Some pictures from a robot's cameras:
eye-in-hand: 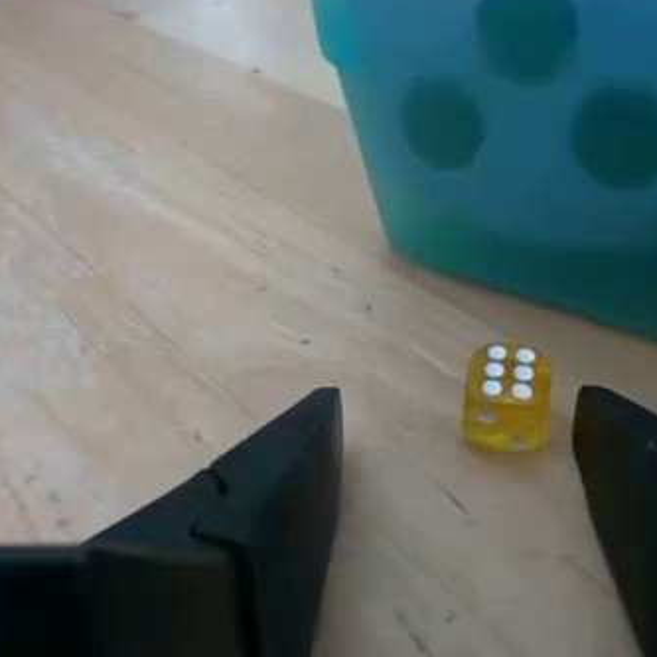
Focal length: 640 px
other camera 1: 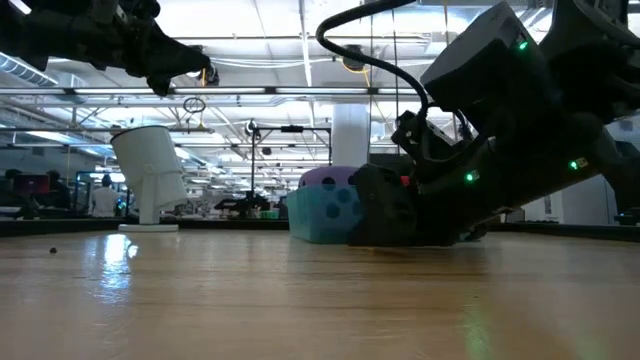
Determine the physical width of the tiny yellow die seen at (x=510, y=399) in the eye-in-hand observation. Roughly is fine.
approximately 13 millimeters

